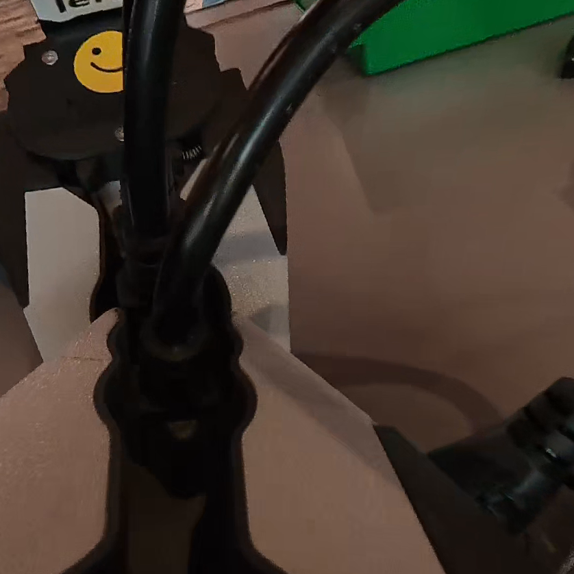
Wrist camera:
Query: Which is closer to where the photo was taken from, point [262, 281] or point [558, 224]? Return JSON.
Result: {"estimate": "point [262, 281]"}
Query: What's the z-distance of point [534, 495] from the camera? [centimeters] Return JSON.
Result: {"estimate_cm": 13.0}
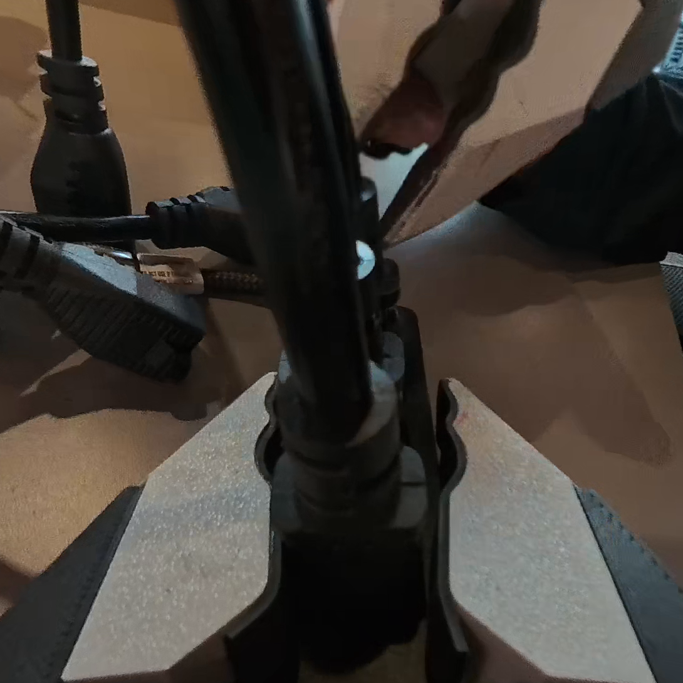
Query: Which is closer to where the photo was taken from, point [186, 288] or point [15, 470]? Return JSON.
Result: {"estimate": "point [15, 470]"}
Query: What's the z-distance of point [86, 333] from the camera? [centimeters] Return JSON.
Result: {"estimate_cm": 16.2}
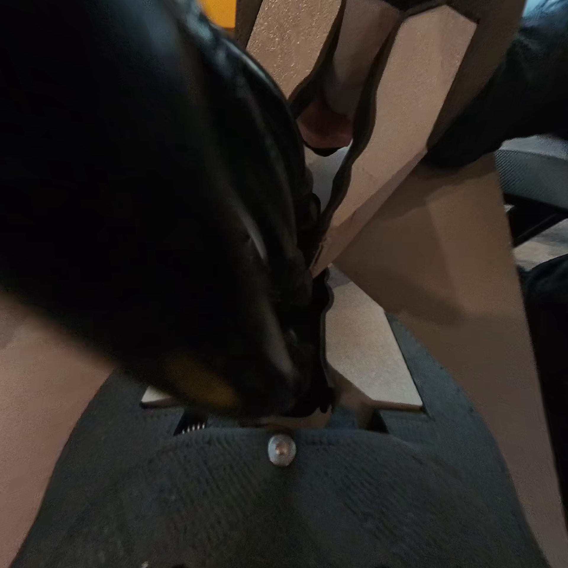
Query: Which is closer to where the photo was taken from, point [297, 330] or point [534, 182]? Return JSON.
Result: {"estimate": "point [297, 330]"}
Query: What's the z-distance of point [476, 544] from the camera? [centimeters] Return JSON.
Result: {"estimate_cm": 3.9}
